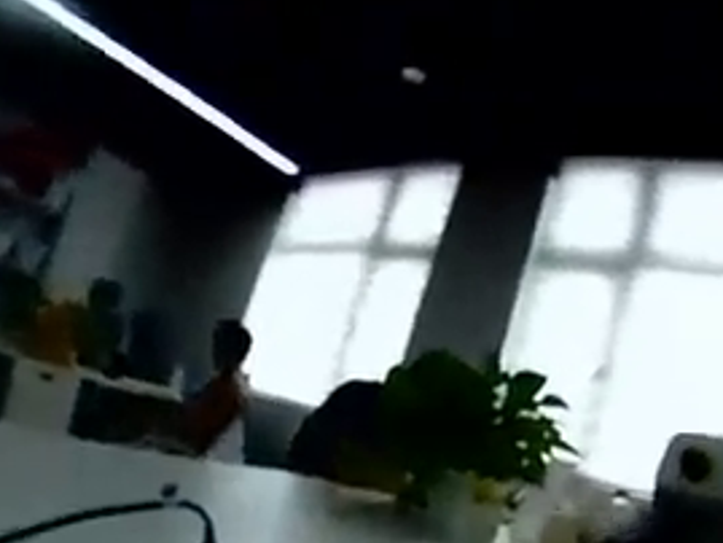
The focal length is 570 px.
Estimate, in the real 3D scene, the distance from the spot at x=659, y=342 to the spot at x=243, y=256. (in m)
3.40 m.
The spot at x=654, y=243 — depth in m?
2.65 m.
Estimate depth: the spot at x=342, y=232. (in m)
4.07 m.
